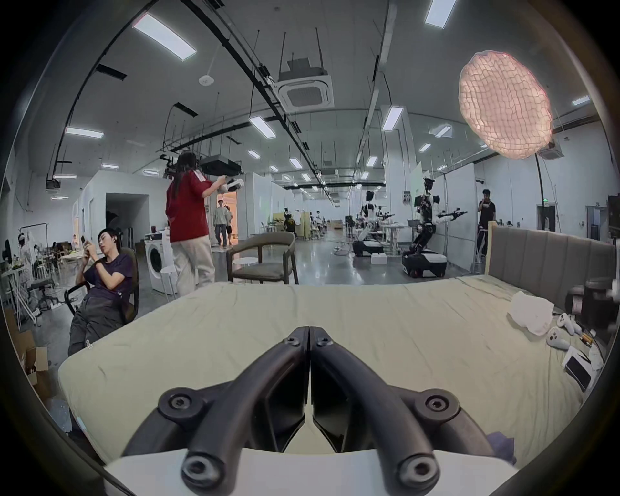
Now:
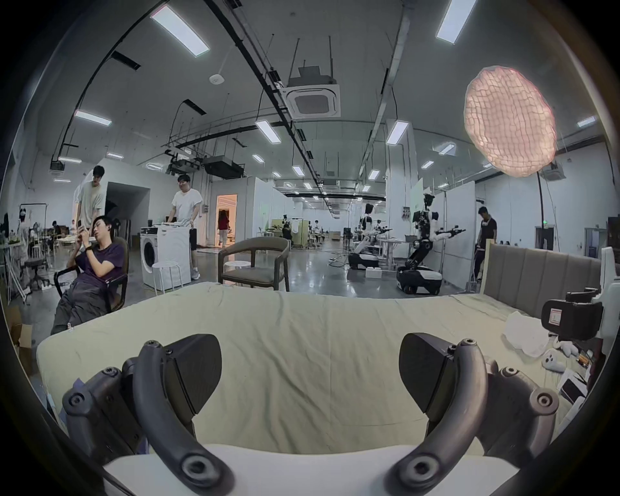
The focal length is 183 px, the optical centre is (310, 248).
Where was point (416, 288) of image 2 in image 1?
[422, 272]
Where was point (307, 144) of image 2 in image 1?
[302, 136]
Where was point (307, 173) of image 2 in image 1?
[304, 165]
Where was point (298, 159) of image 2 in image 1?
[294, 151]
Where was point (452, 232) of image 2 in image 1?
[454, 215]
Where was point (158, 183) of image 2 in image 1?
[156, 189]
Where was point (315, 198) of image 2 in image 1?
[314, 188]
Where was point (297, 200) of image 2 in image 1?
[296, 192]
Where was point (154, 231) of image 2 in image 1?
[158, 236]
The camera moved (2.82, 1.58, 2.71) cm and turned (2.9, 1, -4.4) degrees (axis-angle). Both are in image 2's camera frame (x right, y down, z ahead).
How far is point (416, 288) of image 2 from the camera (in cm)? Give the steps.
Same point in image 1: (422, 272)
Lens distortion: too large to triangulate
Depth by eye: about 232.4 cm
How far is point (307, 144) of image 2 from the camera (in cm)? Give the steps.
Same point in image 1: (302, 136)
Lens distortion: too large to triangulate
Depth by eye: about 702.5 cm
